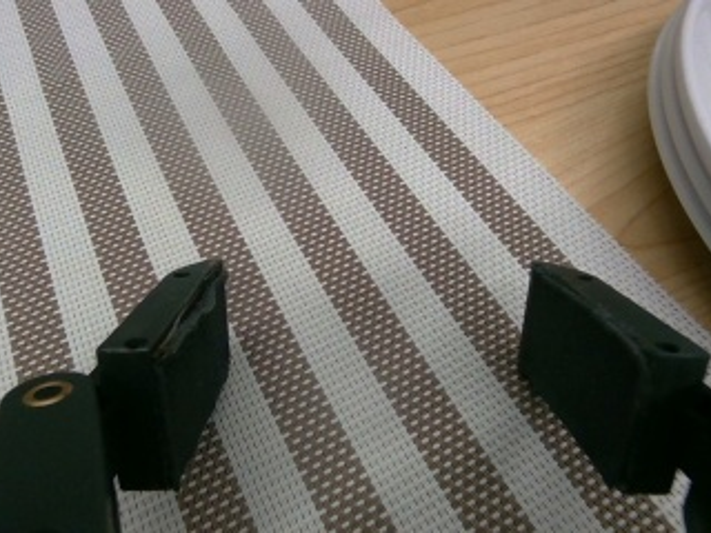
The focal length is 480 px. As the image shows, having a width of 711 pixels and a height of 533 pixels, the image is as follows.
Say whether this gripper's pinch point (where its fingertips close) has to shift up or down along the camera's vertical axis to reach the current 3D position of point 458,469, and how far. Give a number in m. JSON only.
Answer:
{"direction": "down", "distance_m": 0.032}

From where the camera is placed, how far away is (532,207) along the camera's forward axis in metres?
0.129

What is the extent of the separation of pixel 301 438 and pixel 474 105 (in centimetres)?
10.9

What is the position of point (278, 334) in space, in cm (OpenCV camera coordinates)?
(-1.7, 1.5, 10.7)

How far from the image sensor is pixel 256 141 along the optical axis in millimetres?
137

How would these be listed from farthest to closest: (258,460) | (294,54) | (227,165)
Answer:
(294,54) → (227,165) → (258,460)

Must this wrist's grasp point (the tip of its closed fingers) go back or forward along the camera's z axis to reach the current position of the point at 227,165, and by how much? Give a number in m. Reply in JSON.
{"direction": "forward", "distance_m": 0.018}

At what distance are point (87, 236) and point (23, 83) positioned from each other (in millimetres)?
66

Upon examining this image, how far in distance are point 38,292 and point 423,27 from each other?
145mm

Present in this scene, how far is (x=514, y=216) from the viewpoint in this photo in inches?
5.00

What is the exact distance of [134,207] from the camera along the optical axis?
12.2 centimetres

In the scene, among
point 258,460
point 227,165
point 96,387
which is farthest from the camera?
point 227,165

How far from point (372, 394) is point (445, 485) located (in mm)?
22

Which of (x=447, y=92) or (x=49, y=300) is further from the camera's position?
(x=447, y=92)

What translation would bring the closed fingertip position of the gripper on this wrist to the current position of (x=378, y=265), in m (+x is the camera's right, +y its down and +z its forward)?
(0.002, -0.008, 0.004)

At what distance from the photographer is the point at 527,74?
15.7cm

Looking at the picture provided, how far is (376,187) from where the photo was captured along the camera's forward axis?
13.0cm

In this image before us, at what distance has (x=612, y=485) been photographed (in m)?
0.069

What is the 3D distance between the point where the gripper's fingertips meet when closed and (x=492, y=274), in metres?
0.030

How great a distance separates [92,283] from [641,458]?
112 mm

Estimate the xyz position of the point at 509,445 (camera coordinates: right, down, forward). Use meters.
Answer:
(0.031, 0.036, 0.098)

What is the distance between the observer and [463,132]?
14.2 cm

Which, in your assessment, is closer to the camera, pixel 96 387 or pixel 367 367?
pixel 96 387

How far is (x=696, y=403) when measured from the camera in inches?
2.51

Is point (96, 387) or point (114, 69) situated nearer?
point (96, 387)

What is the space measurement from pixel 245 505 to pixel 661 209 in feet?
0.407

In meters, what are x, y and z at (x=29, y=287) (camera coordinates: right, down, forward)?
(-0.077, 0.005, 0.110)
